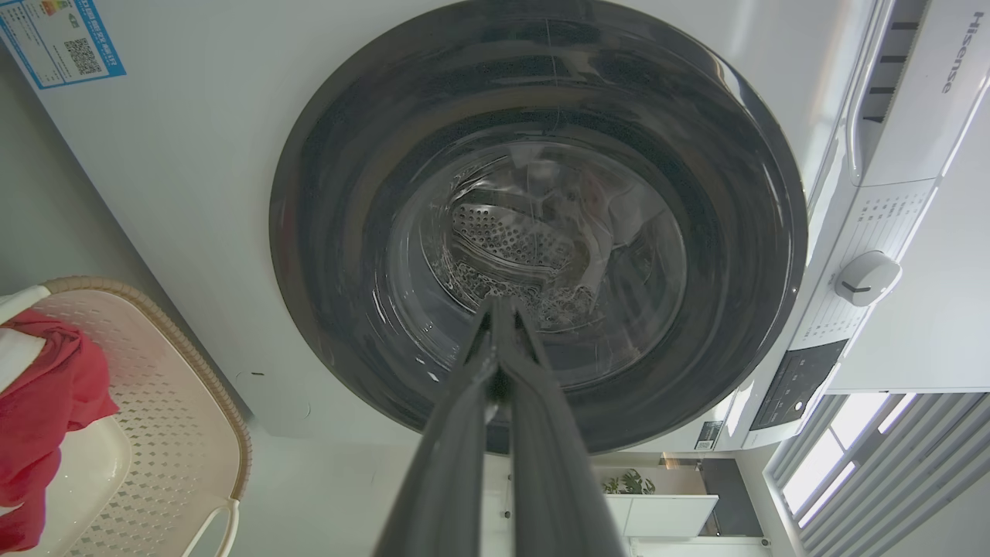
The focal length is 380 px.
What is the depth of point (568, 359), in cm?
47.4
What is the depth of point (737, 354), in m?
0.372
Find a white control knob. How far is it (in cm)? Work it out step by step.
Position in the image: (867, 277)
Edges: (846, 299), (888, 257)
Span in the image = √((888 - 846)² + (299 - 257)²) = 59 px
Physical span ≈ 4.6 cm
Depth = focal length · physical span / span in the image = 380 · 4.6 / 59 = 29.6 cm
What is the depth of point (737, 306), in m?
0.350
